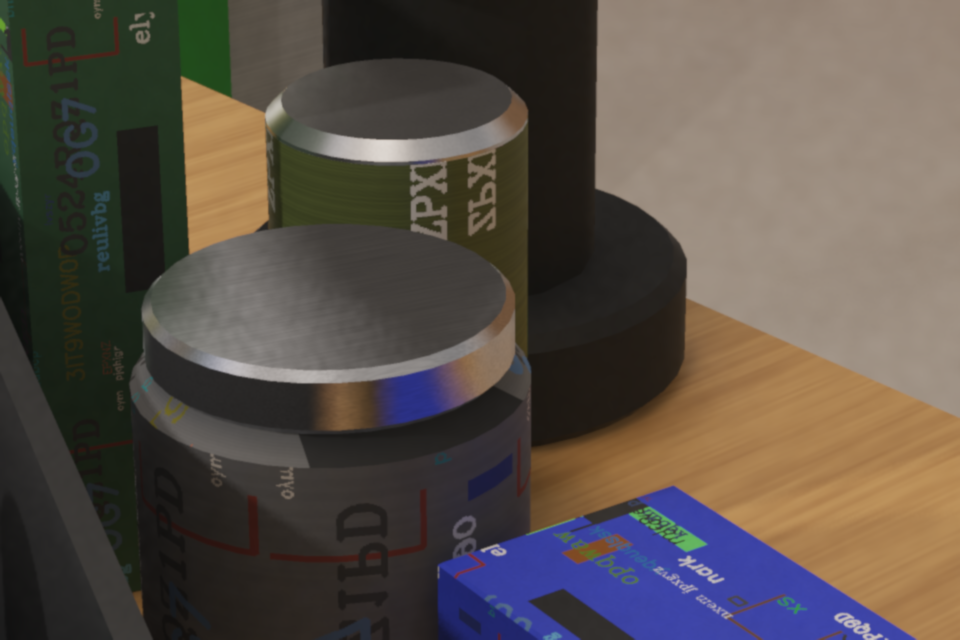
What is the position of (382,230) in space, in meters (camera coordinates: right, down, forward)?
(-0.022, -0.021, 0.696)

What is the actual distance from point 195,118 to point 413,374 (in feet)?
1.546

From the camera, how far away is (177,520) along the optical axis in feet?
2.144

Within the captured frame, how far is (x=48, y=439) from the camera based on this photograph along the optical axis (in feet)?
1.950

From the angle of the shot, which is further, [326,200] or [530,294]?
[530,294]

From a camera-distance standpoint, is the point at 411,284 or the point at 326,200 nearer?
the point at 411,284

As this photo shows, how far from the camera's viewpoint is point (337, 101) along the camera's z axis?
758mm

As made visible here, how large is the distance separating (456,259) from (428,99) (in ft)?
0.292

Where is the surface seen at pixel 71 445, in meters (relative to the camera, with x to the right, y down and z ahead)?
(-0.102, 0.031, 0.755)

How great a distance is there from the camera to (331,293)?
0.664 m

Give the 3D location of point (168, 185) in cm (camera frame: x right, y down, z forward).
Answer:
(-7.6, -3.3, 73.7)

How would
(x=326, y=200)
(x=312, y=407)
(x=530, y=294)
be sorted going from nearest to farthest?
(x=312, y=407) → (x=326, y=200) → (x=530, y=294)

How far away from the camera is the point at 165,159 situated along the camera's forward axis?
0.734 metres

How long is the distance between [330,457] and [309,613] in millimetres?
37

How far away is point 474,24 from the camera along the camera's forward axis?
2.698ft

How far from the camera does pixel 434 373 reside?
635mm

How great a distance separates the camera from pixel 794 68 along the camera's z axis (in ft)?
10.660

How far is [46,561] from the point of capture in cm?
59.4

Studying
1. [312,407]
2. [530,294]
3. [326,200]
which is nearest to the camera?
[312,407]

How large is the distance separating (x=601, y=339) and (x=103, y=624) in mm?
331

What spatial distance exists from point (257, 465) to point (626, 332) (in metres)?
0.235

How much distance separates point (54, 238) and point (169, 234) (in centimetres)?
2.9
